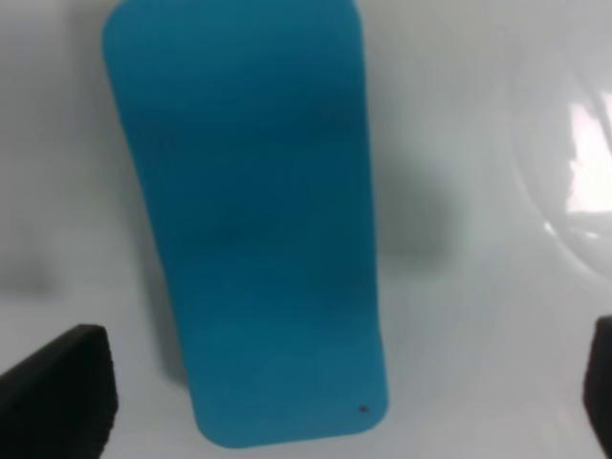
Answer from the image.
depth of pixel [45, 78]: 0.134 metres
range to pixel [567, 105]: 0.140 metres
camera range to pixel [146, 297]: 0.150 metres
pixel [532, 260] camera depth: 0.150 metres
